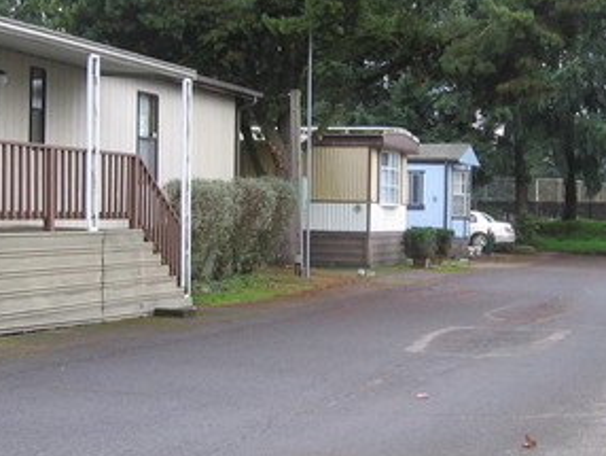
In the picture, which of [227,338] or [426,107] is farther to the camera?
[426,107]

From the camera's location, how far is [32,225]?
55.2 ft

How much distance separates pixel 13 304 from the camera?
47.5ft

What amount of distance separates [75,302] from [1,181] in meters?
1.83

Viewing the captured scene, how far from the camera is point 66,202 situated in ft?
53.6

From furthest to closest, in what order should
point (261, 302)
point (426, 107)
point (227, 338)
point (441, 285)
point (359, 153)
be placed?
point (426, 107)
point (359, 153)
point (441, 285)
point (261, 302)
point (227, 338)

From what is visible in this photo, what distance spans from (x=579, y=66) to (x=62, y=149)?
35210 mm

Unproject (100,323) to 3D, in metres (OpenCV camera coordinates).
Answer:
(-2.63, 1.24, 16.07)

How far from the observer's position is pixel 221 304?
63.5 feet

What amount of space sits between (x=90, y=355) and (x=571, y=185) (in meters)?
41.7

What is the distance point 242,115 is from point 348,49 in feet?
11.0

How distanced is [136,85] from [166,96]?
1.12 metres

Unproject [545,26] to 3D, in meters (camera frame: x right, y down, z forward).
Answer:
(6.54, -5.43, 32.38)

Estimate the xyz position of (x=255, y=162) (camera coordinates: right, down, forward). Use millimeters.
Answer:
(-1089, -1515, 28040)

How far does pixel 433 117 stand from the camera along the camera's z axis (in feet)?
162

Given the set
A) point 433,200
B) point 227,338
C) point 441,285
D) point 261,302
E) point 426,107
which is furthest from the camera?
point 426,107

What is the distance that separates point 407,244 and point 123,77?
1409 cm

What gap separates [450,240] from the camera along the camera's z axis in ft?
119

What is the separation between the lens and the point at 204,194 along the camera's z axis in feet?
68.5

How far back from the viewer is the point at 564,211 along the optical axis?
54.3 m

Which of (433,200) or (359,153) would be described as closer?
(359,153)

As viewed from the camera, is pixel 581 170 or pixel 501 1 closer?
pixel 501 1

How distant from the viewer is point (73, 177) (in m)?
16.5
